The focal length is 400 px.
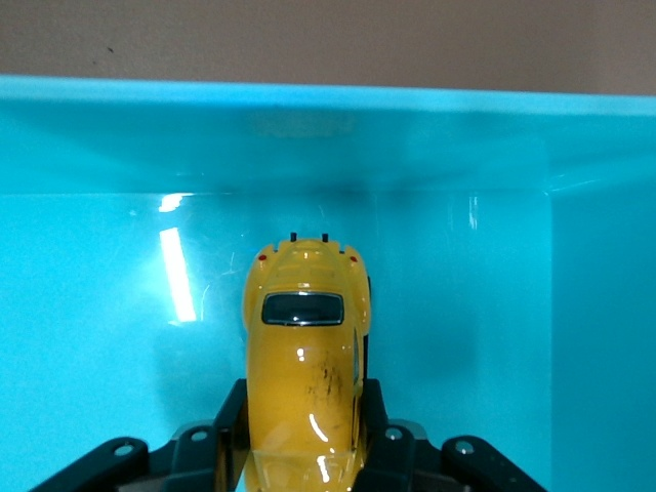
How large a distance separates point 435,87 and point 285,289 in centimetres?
11.5

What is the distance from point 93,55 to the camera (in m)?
0.154

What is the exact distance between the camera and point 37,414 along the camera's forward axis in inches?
6.24

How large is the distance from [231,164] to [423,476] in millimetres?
104

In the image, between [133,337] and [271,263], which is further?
[133,337]

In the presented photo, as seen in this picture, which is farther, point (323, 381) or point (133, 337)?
point (133, 337)

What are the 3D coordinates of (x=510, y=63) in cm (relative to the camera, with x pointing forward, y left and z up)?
(18.4, -8.4, 8.7)

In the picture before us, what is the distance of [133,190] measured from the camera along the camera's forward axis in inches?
6.13

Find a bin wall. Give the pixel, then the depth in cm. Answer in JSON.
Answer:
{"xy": [328, 134], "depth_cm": 9.6}

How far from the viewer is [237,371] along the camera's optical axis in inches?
6.71

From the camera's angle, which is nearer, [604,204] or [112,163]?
[112,163]

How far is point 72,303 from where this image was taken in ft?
0.519

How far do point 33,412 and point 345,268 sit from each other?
139 mm

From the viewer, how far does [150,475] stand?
107mm

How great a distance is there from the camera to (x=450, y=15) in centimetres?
17.8

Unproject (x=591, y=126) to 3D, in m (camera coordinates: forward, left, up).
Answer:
(0.096, -0.064, 0.030)

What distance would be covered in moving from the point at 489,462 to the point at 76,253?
0.532 feet

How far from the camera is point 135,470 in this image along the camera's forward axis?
105 mm
